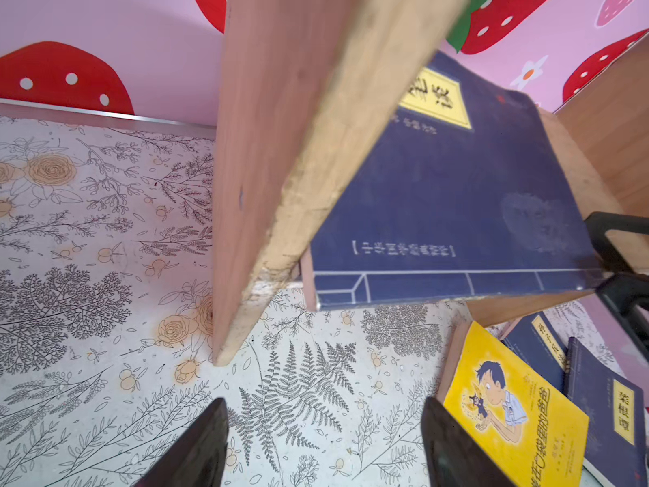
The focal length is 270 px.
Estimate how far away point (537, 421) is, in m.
0.370
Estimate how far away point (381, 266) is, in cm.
9.5
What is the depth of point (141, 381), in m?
0.241
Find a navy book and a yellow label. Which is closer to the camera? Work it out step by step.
Navy book: pixel (456, 218), depth: about 12.1 cm
Yellow label: pixel (623, 394), depth: about 46.1 cm
Compare the depths: 12.1 < 46.1
Closer: navy book
